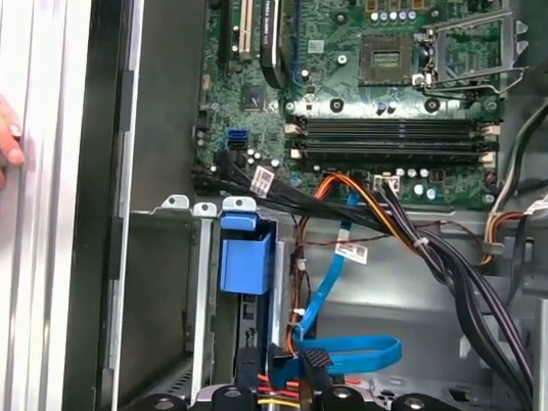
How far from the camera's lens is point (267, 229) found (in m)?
0.212

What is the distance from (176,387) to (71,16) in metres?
0.383

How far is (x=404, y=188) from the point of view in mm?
329

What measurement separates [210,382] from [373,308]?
0.181m

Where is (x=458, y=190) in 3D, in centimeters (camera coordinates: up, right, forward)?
(1.2, 14.5, 32.4)

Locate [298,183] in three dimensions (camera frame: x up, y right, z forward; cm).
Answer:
(1.8, 2.0, 34.2)

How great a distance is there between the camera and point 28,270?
0.400 meters

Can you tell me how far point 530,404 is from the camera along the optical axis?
200 mm

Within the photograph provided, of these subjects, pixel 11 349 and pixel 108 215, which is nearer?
pixel 108 215

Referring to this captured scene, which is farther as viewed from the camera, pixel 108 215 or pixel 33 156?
pixel 33 156

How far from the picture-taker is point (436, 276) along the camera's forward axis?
273mm

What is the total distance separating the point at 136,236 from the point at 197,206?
0.068 metres

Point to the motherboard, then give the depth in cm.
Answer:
(379,94), 33.8 cm

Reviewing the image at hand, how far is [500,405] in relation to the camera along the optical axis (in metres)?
0.299

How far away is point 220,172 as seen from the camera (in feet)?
1.123

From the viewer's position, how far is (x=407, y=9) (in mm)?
338

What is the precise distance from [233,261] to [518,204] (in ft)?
0.796

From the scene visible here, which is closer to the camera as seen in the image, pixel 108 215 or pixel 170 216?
pixel 108 215
